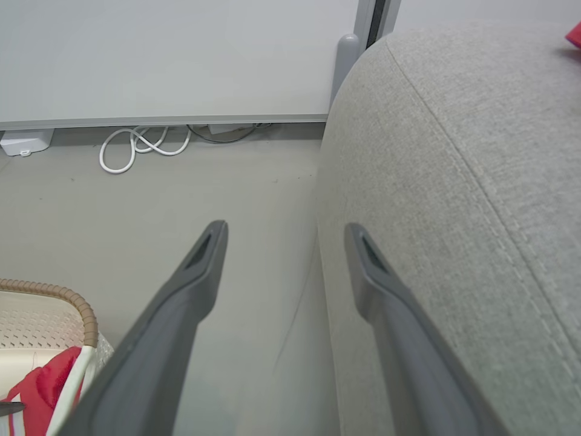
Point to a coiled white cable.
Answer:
[143, 148]

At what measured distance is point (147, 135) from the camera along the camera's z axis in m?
0.711

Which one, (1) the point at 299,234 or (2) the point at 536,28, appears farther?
(1) the point at 299,234

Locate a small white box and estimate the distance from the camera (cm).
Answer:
(24, 142), 65.0 cm

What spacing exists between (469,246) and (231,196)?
20.16 inches

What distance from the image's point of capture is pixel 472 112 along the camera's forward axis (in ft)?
0.547

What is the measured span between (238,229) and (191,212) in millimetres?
102

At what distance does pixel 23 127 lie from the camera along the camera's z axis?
0.620 metres

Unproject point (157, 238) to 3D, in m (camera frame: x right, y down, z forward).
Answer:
(-0.238, 0.036, 0.525)

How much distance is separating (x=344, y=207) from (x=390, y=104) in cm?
8.9

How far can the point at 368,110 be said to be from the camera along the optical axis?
0.239 m

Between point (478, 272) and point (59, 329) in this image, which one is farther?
point (59, 329)

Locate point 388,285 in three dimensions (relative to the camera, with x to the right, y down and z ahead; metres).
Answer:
(0.025, 0.017, 0.075)

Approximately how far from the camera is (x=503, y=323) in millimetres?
108

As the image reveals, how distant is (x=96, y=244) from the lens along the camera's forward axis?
51.1cm

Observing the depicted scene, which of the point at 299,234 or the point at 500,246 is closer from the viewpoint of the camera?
the point at 500,246

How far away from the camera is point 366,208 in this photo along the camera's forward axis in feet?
0.685

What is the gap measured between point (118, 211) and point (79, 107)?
246 millimetres

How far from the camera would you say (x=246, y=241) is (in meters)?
0.529
